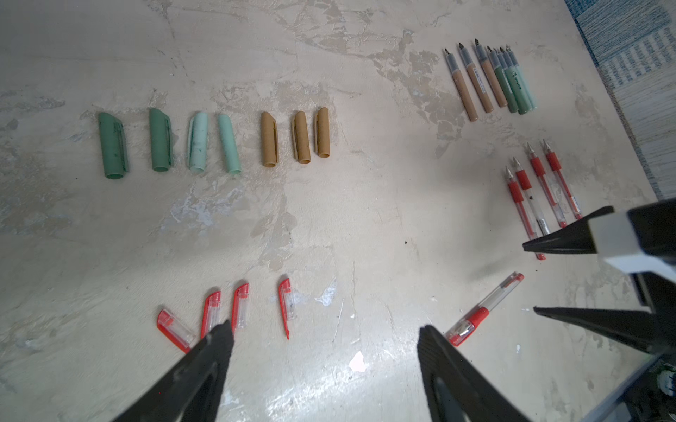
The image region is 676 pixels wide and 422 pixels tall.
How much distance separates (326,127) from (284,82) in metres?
0.07

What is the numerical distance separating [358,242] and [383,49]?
0.906 feet

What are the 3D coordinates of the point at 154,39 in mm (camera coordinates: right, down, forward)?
(-183, -166, 256)

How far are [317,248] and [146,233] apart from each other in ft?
0.53

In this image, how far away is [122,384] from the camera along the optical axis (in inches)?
7.39

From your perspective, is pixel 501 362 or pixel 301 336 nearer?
pixel 301 336

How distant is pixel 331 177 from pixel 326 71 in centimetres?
13.8

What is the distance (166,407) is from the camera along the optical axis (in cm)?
6.0

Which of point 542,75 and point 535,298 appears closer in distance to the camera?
point 535,298

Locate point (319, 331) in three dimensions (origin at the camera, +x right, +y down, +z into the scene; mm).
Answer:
(-5, 122, 240)

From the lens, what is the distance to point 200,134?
0.24 m

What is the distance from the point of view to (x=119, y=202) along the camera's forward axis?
0.21 meters

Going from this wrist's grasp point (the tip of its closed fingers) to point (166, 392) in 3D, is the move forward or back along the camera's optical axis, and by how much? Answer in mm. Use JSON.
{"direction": "back", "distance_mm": 31}

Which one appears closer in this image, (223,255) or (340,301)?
(223,255)

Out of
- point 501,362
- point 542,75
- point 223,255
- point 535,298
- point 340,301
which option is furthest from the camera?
point 542,75

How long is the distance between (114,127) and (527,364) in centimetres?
53.2

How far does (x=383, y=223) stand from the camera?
0.945 feet

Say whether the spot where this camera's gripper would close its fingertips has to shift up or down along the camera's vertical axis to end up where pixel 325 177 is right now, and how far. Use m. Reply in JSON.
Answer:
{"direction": "up", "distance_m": 0.080}

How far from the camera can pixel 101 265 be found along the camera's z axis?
200 mm

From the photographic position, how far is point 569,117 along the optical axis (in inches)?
18.25

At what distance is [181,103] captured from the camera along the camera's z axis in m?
0.25

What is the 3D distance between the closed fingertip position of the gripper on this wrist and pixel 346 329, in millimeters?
172

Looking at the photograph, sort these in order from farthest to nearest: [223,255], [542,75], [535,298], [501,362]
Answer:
[542,75]
[535,298]
[501,362]
[223,255]

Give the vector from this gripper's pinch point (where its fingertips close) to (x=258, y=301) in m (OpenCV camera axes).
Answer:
(-0.063, 0.037, 0.136)

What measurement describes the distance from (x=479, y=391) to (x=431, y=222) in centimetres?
26.7

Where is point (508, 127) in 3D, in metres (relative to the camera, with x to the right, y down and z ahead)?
(0.315, -0.121, 0.402)

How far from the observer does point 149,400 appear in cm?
6.1
